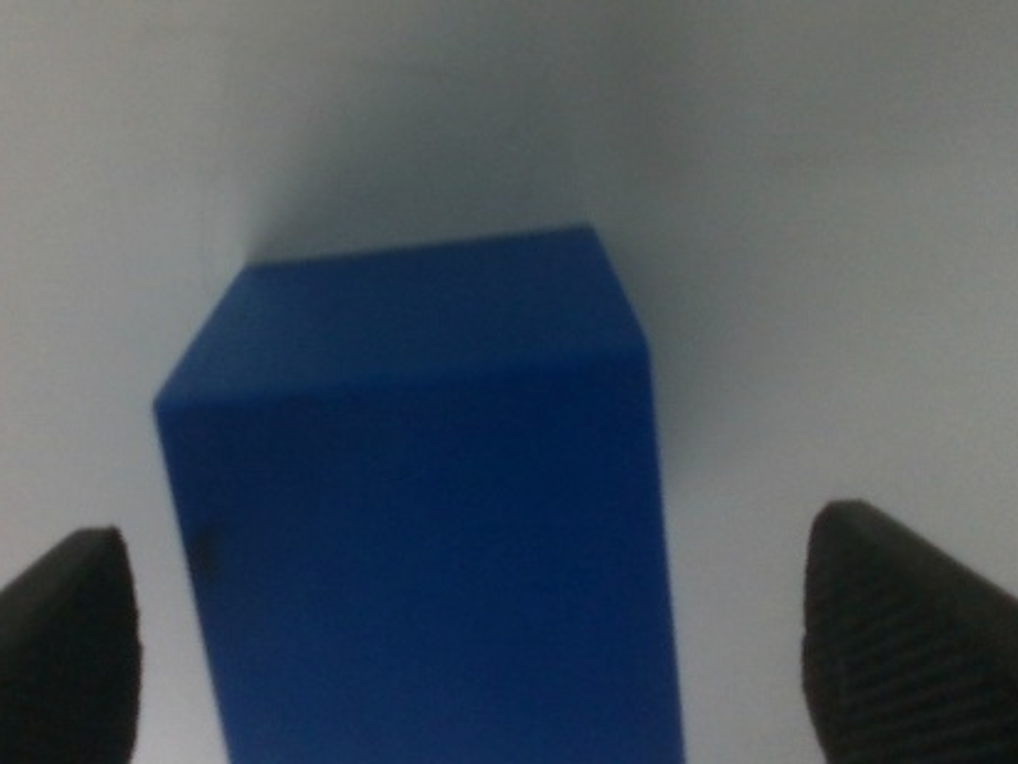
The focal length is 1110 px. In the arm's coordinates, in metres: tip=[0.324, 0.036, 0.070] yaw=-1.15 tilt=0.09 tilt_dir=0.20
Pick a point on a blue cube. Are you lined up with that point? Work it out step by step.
Blue cube: at (422, 491)
Going straight down, the gripper lands at: (474, 588)
Error right in the picture ≈ -0.005 m
Error up in the picture ≈ 0.012 m
Picture right, in the arm's axes = (cos(yaw), sin(yaw)) = (cos(-1.15), sin(-1.15)) = (0.408, -0.913)
Picture up, in the arm's axes = (-sin(yaw), cos(yaw)) = (0.913, 0.408)
Move = error right × picture right + error up × picture up = -0.005 × (0.408, -0.913) + 0.012 × (0.913, 0.408) = (0.009, 0.009) m
New position = tip + move = (0.324, 0.036) + (0.009, 0.009) = (0.333, 0.045) m
Length of the move = √(0.009² + 0.009²) = 0.013 m
Lined up (within 0.02 m)? 0.013 < 0.02, so yes
